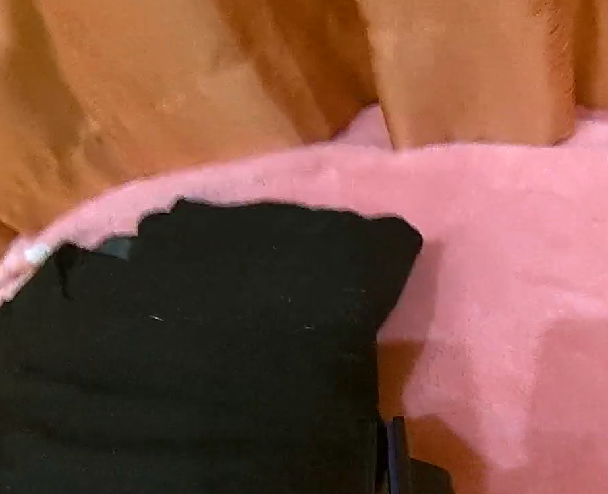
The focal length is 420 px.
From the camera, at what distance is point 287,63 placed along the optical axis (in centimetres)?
21.5

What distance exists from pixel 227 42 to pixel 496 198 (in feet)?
0.50

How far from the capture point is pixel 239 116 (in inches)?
9.21

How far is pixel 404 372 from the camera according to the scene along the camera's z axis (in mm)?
137

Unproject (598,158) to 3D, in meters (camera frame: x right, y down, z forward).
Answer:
(0.132, -0.048, 0.156)

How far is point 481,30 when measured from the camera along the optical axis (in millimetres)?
148

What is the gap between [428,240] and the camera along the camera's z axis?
0.549 ft

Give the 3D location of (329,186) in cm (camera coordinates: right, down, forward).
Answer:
(1.2, -3.1, 21.2)

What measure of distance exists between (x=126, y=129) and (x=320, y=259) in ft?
0.56

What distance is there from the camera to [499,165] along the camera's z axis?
0.579 ft

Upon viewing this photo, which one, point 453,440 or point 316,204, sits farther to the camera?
point 316,204

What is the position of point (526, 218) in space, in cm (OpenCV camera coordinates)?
(8.9, -1.5, 15.4)

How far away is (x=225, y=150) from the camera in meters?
0.25

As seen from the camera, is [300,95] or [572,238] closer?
[572,238]

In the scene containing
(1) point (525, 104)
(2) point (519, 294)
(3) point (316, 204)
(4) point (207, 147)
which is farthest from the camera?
(4) point (207, 147)

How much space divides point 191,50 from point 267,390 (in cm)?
17.5

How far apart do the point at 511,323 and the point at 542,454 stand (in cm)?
4.8

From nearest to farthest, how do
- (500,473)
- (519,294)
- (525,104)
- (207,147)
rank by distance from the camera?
(500,473) → (519,294) → (525,104) → (207,147)

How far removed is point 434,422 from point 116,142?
0.26 meters

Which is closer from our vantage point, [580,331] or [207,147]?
[580,331]

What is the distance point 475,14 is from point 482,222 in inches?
3.53

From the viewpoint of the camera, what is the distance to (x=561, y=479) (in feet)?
0.30

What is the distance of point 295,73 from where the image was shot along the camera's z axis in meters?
0.22
